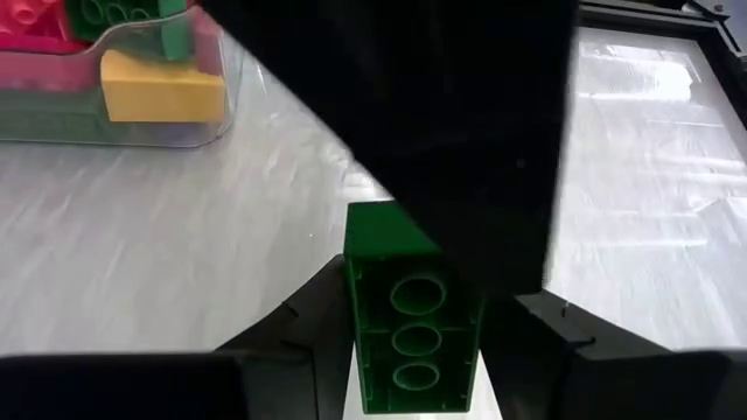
Can you tell how far the green block at x=416, y=307 is from the camera, in millimeters? -> About 91 millimetres.
